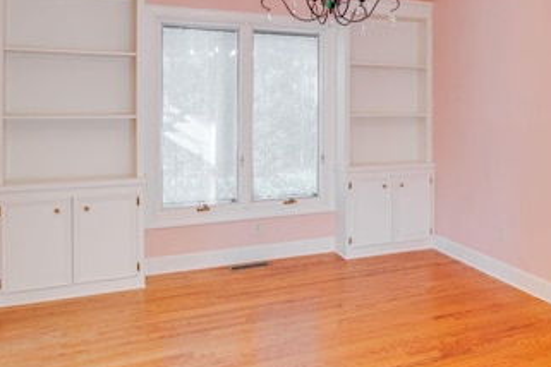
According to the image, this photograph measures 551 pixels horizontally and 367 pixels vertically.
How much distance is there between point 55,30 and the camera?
4.25 metres

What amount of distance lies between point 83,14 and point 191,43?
0.82 m

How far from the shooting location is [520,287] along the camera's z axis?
3797 mm

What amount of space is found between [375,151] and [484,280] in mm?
1638

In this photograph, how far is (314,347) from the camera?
3151mm

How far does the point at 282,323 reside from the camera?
139 inches

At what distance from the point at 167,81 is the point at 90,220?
1.26 metres

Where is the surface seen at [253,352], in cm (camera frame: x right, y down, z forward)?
(-9, 93, 315)

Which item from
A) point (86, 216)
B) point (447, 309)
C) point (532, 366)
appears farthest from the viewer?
point (86, 216)

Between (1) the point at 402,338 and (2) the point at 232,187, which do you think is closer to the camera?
(1) the point at 402,338

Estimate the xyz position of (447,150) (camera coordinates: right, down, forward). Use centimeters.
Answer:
(161, -31, 474)

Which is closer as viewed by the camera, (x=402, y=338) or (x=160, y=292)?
(x=402, y=338)

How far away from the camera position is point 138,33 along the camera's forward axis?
4177mm

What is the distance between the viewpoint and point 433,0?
4749 mm

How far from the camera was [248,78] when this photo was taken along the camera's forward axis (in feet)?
15.4

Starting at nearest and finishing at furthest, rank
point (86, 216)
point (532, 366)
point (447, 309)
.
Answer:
point (532, 366) → point (447, 309) → point (86, 216)

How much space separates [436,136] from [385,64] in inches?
33.8

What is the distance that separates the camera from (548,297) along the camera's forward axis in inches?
138

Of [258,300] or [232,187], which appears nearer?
[258,300]

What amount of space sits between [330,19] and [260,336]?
111 inches

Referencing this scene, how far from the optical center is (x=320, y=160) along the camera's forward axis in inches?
198

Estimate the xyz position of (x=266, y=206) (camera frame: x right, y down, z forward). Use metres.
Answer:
(-0.04, 0.20, 4.90)

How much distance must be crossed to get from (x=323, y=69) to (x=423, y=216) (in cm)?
171
